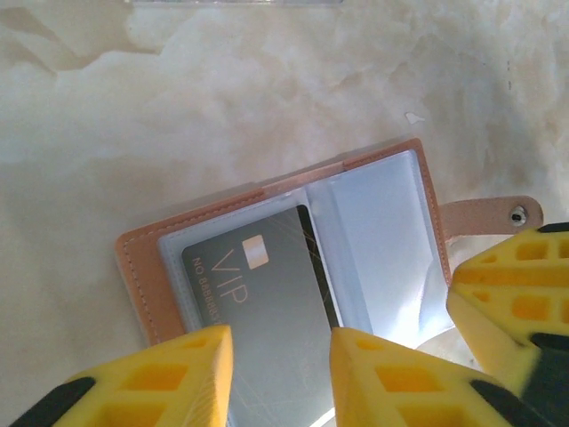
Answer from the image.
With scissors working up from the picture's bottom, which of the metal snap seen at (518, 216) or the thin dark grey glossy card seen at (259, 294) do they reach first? The thin dark grey glossy card
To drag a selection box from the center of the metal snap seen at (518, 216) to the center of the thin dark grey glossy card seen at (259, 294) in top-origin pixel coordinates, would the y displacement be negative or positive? Positive
